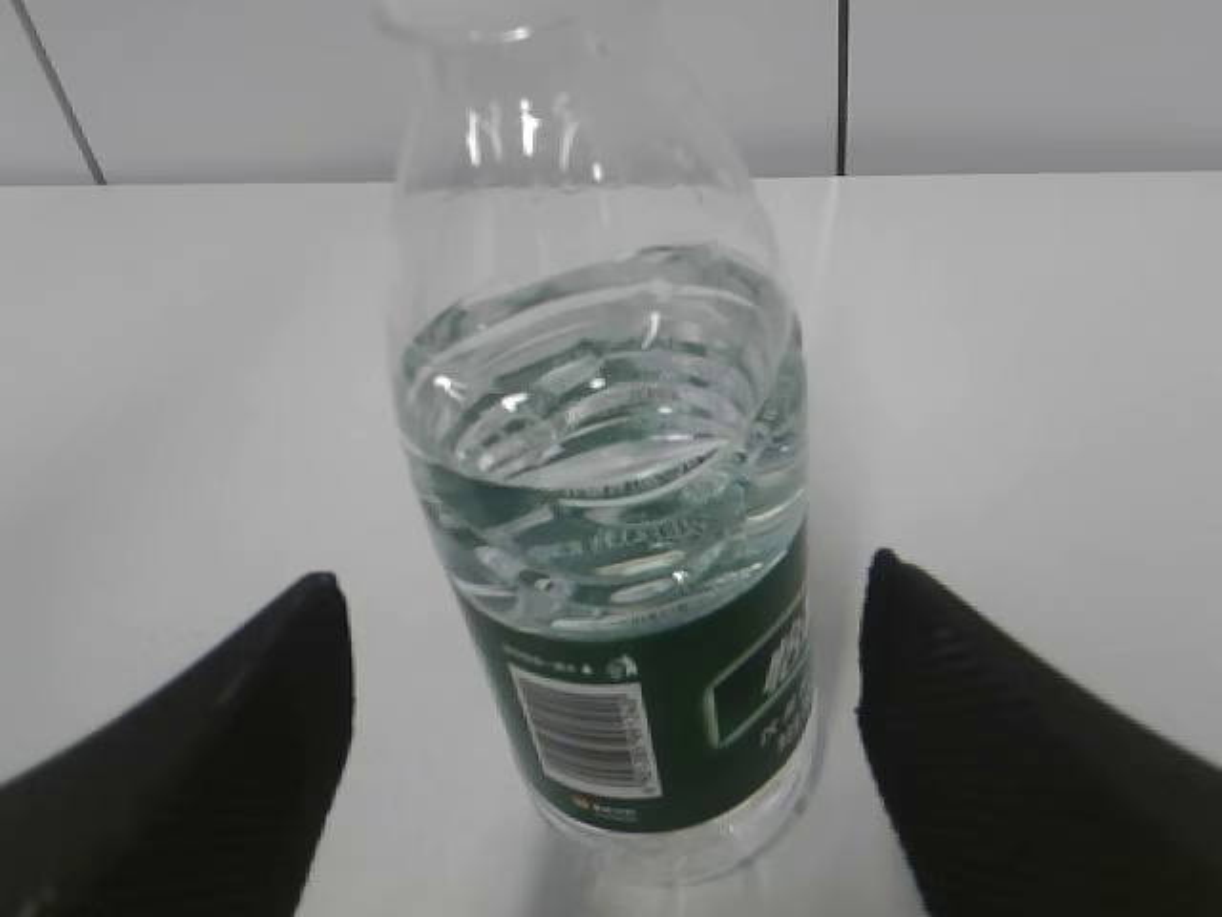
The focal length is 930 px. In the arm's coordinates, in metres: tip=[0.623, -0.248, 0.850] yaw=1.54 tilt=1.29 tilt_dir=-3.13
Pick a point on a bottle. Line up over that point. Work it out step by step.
Bottle: pixel (655, 524)
Going straight down, the gripper lands at: (637, 794)
Offset right in the image ≈ 0.008 m
Offset up in the image ≈ 0.010 m
Image right, in the arm's axes = (cos(yaw), sin(yaw)) = (cos(1.54), sin(1.54)) = (0.031, 1.000)
Image up, in the arm's axes = (-sin(yaw), cos(yaw)) = (-1.000, 0.031)
Move = offset right × image right + offset up × image up = 0.008 × (0.031, 1.000) + 0.010 × (-1.000, 0.031) = (-0.010, 0.008) m
Goal = tip + move = (0.623, -0.248) + (-0.010, 0.008) = (0.613, -0.240) m
Length of the move = √((-0.010)² + 0.008²) = 0.013 m
Lined up already (within 0.02 m)? 0.013 < 0.02, so yes
